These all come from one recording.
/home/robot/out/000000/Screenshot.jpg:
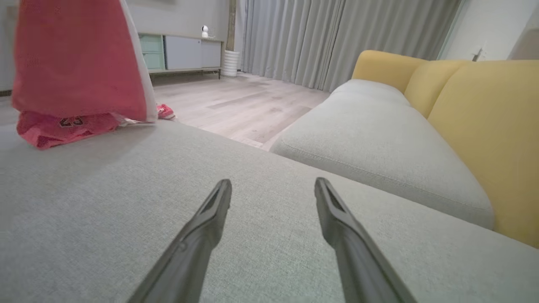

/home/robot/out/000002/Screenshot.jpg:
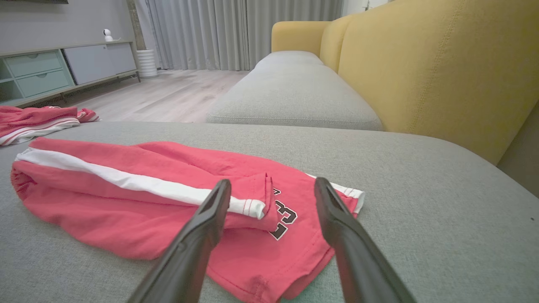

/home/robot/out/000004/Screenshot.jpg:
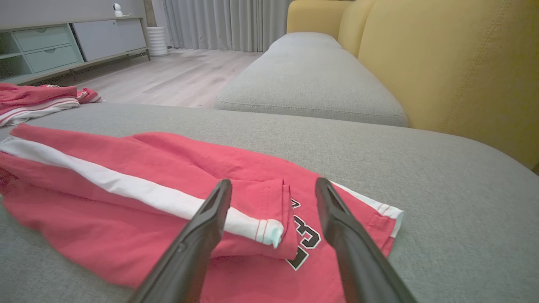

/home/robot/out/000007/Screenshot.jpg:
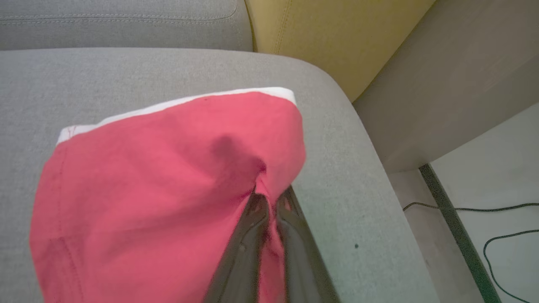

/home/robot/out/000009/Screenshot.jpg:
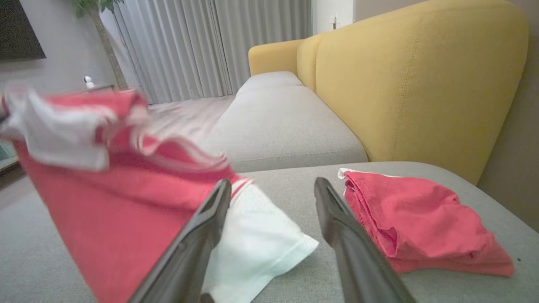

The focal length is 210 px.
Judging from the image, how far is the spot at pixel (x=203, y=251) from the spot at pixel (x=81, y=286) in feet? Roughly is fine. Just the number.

1

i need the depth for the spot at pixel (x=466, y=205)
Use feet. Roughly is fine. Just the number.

1

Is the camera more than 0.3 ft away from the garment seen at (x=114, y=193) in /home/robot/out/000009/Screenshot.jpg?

Yes

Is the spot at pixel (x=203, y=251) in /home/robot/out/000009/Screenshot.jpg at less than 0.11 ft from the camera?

No

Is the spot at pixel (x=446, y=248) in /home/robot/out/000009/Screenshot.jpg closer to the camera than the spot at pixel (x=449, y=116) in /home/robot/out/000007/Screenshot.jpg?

Yes

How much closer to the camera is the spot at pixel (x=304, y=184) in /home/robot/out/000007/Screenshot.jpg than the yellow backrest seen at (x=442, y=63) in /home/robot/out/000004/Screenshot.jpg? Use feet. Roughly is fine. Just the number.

1

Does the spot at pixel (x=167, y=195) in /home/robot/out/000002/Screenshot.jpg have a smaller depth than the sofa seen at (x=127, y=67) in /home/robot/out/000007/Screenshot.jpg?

Yes

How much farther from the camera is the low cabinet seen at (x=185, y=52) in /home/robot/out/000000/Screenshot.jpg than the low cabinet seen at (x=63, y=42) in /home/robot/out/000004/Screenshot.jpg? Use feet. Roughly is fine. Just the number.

2

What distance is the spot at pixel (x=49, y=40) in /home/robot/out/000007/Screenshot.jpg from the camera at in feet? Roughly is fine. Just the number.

1

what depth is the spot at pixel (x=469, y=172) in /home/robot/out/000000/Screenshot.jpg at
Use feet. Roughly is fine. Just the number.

2

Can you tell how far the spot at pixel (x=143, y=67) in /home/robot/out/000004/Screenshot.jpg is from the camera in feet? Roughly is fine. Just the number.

8

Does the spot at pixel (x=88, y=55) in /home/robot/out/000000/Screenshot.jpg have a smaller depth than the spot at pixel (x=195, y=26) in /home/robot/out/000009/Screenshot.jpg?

Yes

